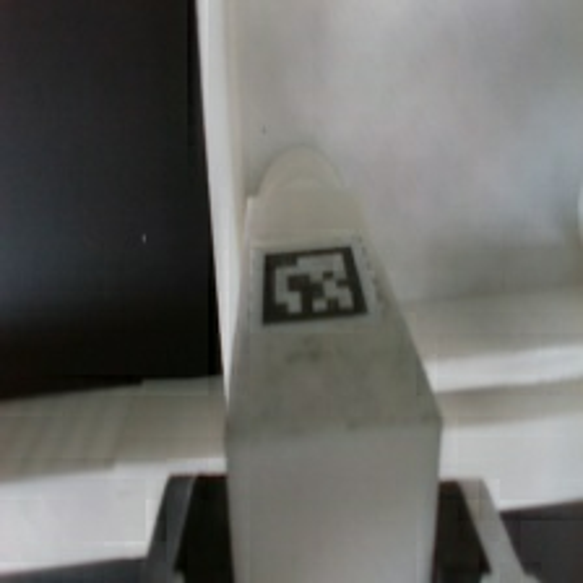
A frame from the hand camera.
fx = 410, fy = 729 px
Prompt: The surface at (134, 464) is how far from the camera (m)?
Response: The camera is 0.133 metres from the surface at (134, 464).

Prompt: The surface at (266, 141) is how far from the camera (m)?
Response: The camera is 0.138 metres from the surface at (266, 141).

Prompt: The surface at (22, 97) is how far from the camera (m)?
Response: The camera is 0.134 metres from the surface at (22, 97).

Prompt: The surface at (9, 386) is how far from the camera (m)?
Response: The camera is 0.157 metres from the surface at (9, 386).

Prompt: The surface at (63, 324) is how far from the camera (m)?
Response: The camera is 0.152 metres from the surface at (63, 324).

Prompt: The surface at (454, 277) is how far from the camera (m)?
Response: The camera is 0.151 metres from the surface at (454, 277).

